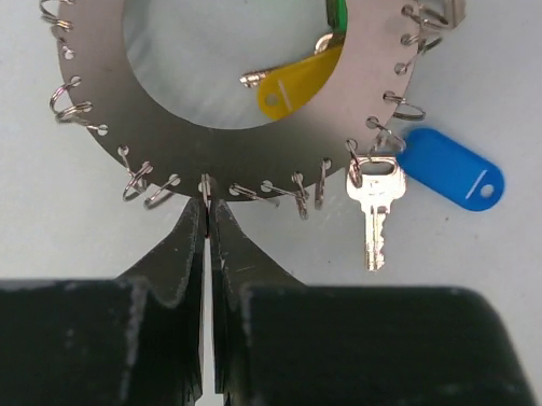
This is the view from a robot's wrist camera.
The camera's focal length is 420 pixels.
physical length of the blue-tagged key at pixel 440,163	4.6cm
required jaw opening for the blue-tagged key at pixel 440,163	2.2cm
